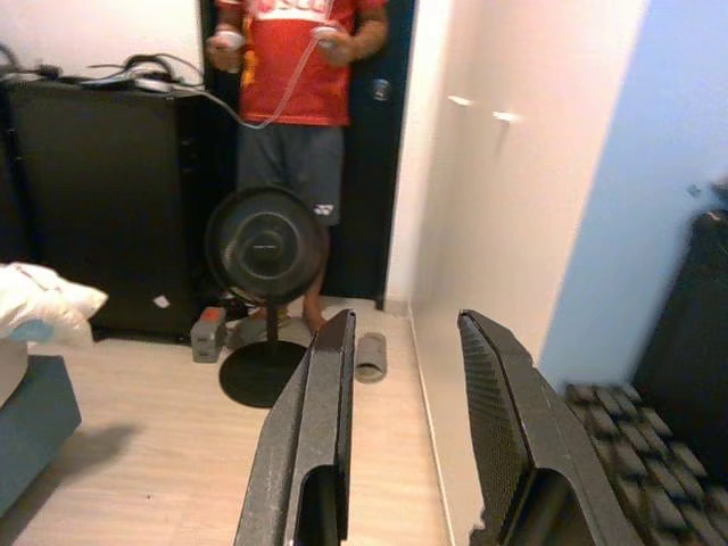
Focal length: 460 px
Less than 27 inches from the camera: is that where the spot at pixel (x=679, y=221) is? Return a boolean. true
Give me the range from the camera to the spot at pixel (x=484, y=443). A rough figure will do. 3 inches
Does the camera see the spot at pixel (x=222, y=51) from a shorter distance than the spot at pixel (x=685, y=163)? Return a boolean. false
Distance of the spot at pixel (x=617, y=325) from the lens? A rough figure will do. 23 inches
